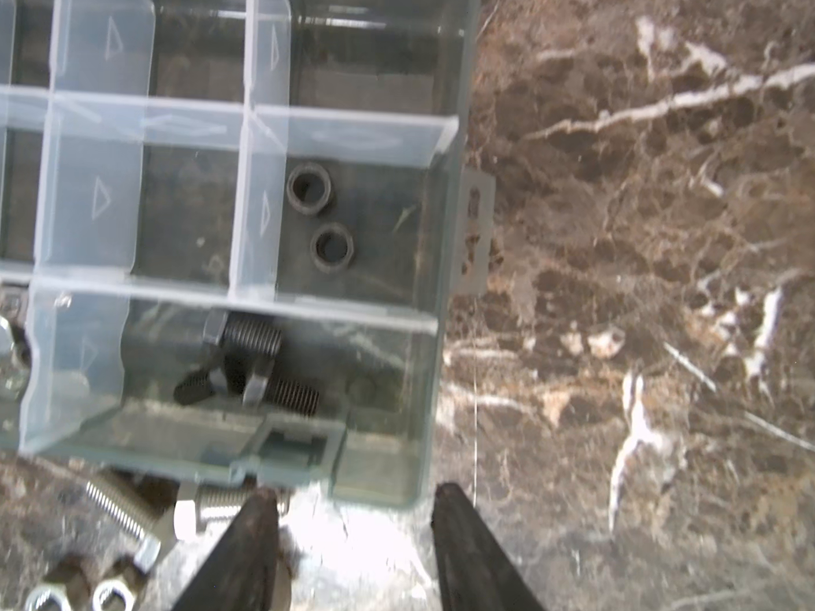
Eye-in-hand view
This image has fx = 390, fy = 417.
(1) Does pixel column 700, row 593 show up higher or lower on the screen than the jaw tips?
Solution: Lower.
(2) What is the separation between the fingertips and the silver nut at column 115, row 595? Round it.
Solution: Roughly 19 cm.
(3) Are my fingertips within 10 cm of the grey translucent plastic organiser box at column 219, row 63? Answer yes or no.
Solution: No.
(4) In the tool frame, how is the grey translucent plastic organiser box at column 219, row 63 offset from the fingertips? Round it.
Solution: Left 7 cm, up 9 cm, forward 15 cm.
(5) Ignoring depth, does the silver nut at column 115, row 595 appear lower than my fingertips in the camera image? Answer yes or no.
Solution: Yes.
